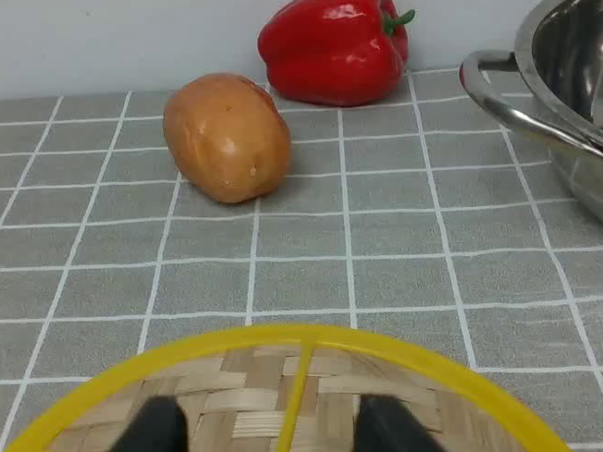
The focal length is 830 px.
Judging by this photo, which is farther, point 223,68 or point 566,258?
point 223,68

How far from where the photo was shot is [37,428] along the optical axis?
28.9cm

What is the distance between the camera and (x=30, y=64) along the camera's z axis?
0.514m

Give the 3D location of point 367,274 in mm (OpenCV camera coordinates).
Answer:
(29, 21, 367)

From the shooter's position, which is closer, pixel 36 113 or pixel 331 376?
pixel 331 376

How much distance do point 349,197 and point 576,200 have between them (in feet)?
0.350

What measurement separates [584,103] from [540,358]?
0.179 m

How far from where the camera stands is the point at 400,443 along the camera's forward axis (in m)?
0.099

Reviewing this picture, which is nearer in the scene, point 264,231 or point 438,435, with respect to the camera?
point 438,435

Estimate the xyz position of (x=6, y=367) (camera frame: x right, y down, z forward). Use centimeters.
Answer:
(-11.9, 5.7, 32.9)

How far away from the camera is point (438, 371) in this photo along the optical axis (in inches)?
11.99

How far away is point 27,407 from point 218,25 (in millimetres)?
280

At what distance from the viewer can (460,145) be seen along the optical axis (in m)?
0.452

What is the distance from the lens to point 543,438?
0.278m

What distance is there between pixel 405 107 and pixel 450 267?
150 mm

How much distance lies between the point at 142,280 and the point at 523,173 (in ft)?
0.645

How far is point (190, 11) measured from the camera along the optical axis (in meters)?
0.501

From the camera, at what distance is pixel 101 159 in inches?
18.09

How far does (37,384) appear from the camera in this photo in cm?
31.9

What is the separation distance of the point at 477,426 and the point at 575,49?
0.237 meters

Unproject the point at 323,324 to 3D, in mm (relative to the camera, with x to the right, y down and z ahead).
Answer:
(9, 41, 341)
